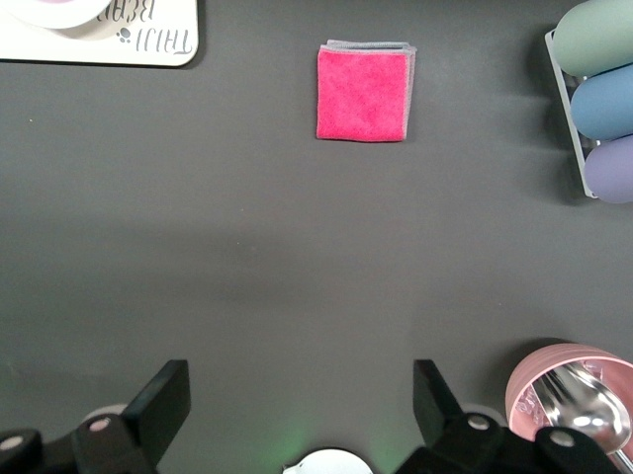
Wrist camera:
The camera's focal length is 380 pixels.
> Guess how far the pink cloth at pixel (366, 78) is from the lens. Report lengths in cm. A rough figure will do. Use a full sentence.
Along the camera's viewing axis, the pink cloth at pixel (366, 78) is 50 centimetres out.
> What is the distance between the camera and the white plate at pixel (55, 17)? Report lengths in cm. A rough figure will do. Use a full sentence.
The distance between the lens and the white plate at pixel (55, 17) is 52 centimetres.
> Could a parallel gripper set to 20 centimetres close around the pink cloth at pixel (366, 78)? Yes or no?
yes
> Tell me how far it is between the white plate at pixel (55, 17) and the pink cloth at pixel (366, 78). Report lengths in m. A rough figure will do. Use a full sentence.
Measured in 3D, the distance from the white plate at pixel (55, 17) to the pink cloth at pixel (366, 78) is 0.43 metres.
